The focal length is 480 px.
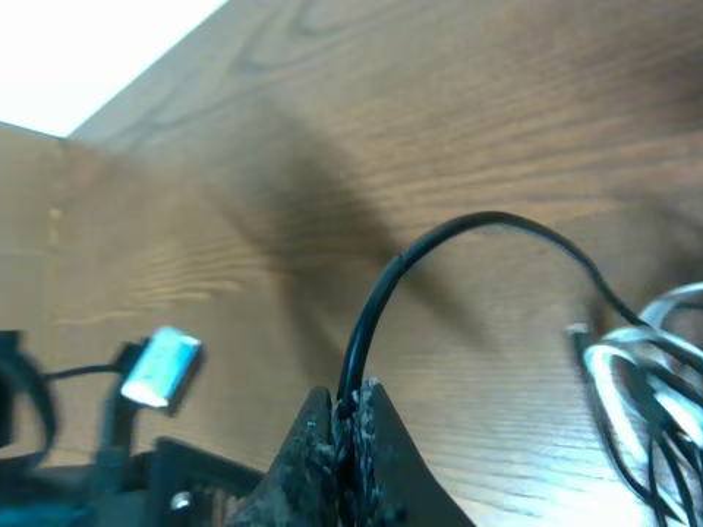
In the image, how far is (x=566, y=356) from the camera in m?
0.289

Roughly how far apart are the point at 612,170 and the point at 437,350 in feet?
0.527

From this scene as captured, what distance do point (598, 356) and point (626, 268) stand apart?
5.3cm

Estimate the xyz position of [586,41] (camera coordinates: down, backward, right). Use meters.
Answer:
(-0.138, -0.298, 0.146)

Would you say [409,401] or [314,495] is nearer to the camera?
[314,495]

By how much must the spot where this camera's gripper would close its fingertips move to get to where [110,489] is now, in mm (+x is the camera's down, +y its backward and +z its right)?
(63, -104, -100)

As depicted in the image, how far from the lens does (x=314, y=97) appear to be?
17.44 inches

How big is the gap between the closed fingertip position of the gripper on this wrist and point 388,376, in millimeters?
276

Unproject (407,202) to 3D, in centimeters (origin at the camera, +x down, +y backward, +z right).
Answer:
(-4.7, -36.9, 4.3)

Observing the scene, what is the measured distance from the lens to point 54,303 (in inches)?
30.86

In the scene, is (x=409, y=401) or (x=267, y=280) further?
(x=267, y=280)

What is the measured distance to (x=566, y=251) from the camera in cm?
29.4

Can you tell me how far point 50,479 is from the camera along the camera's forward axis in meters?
0.221

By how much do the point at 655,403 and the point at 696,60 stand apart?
18.7 cm

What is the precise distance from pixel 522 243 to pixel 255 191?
276mm

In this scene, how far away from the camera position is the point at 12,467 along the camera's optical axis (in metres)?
0.226

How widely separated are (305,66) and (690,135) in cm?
32.2

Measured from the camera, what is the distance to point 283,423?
1.406 feet

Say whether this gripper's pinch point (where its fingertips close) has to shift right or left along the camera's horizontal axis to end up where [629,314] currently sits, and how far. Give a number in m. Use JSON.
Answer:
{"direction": "right", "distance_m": 0.159}

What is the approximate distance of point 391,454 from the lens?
71 millimetres

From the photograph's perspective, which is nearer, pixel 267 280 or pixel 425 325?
pixel 425 325

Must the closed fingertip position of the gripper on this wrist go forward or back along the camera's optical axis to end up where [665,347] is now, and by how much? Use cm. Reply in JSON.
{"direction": "forward", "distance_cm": 16.0}

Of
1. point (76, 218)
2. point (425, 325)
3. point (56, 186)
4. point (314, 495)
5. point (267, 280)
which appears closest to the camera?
point (314, 495)

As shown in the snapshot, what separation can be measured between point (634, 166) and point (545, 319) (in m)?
0.103

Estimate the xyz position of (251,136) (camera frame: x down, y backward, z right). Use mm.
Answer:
(-133, -496, -106)

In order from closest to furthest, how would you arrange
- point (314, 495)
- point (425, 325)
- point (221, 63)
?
point (314, 495)
point (425, 325)
point (221, 63)

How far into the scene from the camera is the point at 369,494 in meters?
0.063
